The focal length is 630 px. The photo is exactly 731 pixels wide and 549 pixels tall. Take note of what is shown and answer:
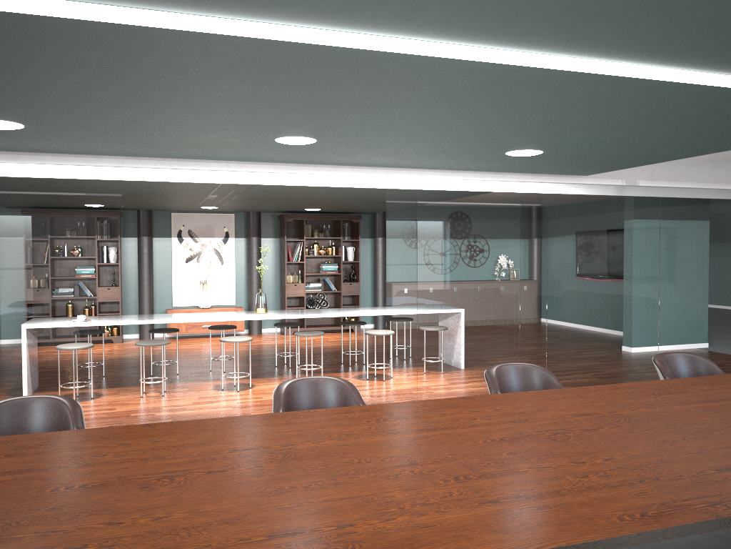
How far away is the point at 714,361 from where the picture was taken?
20.9ft

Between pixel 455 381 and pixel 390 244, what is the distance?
1.32 metres

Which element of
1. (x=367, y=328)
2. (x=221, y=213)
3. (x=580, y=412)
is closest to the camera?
(x=580, y=412)

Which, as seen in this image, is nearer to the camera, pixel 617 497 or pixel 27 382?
pixel 617 497

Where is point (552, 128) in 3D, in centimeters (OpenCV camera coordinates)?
(103, -80, 347)

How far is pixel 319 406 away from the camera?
2996 millimetres

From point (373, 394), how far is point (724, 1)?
15.8ft

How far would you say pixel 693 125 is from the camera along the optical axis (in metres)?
3.40

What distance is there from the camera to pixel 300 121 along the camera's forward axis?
10.7 feet

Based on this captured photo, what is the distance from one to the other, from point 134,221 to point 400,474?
9129mm

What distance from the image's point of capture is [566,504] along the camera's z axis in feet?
5.37

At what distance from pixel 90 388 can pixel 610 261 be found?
4580 millimetres

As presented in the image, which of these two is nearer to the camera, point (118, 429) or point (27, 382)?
point (118, 429)

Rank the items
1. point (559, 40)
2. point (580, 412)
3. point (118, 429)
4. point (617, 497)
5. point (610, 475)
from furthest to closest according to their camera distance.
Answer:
point (580, 412) > point (118, 429) > point (559, 40) > point (610, 475) > point (617, 497)

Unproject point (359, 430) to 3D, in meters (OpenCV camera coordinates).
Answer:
(-0.02, 0.57, 2.32)

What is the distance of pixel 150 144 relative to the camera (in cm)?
393

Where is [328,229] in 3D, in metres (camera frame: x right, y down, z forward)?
(-0.64, -0.76, 10.78)

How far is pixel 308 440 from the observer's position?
86.5 inches

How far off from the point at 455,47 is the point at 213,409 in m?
4.24

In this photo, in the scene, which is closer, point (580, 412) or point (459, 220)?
point (580, 412)

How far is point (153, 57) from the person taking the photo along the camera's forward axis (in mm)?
2187

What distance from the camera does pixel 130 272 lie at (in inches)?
396

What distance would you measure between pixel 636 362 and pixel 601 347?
17.3 inches
